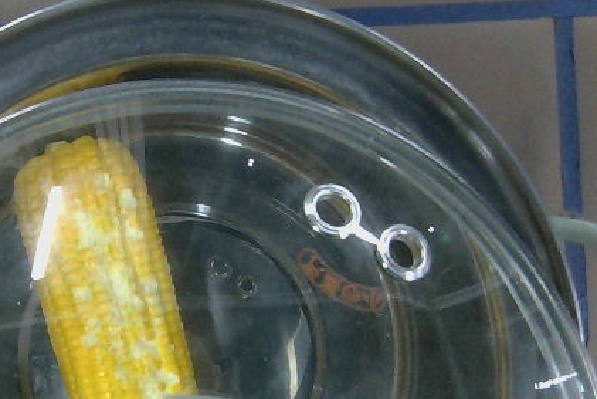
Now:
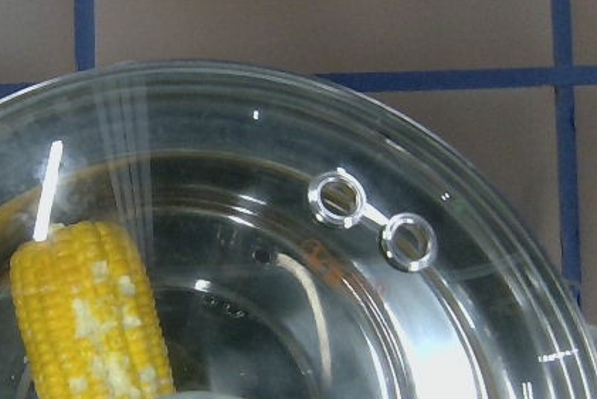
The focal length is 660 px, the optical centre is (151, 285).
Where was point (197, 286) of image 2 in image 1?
[199, 207]
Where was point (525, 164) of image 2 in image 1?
[525, 95]
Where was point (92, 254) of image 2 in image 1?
[95, 167]
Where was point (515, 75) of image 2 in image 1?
[514, 8]
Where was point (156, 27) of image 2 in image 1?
out of view
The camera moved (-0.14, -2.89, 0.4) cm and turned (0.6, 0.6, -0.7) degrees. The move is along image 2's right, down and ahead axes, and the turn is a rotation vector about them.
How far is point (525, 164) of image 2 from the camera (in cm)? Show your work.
In image 1: (525, 95)
Lens distortion: small
Corrected for the turn = (525, 95) rotated by (-0.6, -0.6, 0.7) degrees = (517, 108)
Parallax in y = 108 − 164 = -56 px
Pixels from centre = 108 − 285 = -177 px
Depth = (focal length × move down − pixels from centre × move ahead) ÷ parallax = (660 × (-2.89) − (-177) × 0.4) ÷ (-56) = (-1907.4 − (-70.8)) ÷ (-56) = -1836.6 ÷ (-56) = 32.8 cm
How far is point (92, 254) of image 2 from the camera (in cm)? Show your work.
In image 1: (95, 167)
Lens distortion: small
Corrected for the turn = (95, 167) rotated by (-0.6, -0.6, 0.7) degrees = (90, 173)
Parallax in y = 173 − 254 = -81 px
Pixels from centre = 173 − 285 = -112 px
Depth = (focal length × move down − pixels from centre × move ahead) ÷ parallax = (660 × (-2.89) − (-112) × 0.4) ÷ (-81) = (-1907.4 − (-44.8)) ÷ (-81) = -1862.6 ÷ (-81) = 23.0 cm
